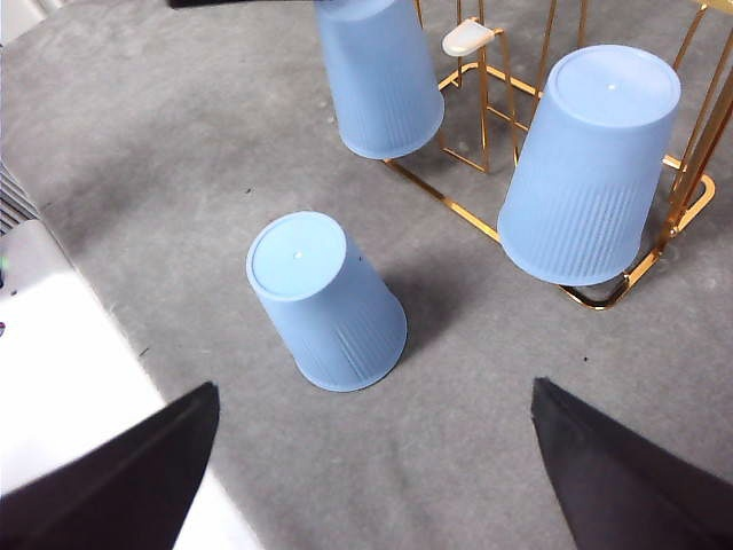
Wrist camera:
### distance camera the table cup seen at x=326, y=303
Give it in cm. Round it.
26cm.

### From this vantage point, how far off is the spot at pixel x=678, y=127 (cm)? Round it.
38cm.

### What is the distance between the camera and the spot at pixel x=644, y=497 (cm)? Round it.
8cm.

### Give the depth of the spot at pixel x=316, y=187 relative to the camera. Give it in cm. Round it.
44cm.

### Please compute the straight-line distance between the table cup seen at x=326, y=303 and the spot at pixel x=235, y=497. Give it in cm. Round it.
15cm.

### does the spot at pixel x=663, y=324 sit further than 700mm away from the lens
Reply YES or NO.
NO.

